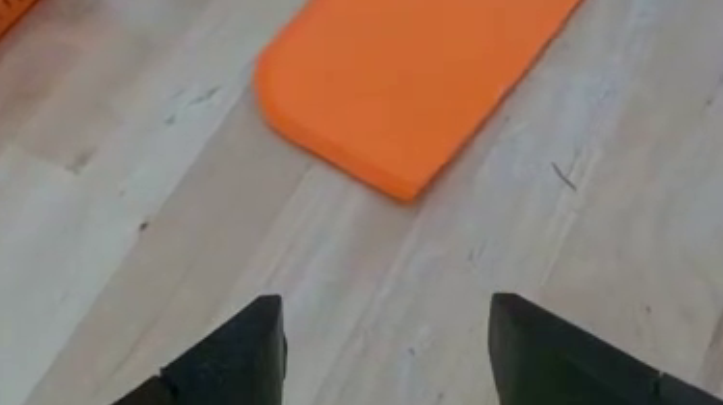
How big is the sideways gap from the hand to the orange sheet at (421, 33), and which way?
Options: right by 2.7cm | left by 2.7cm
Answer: right by 2.7cm
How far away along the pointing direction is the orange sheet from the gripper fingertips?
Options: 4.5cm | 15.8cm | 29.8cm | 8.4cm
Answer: 15.8cm
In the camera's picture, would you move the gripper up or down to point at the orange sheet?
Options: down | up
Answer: up
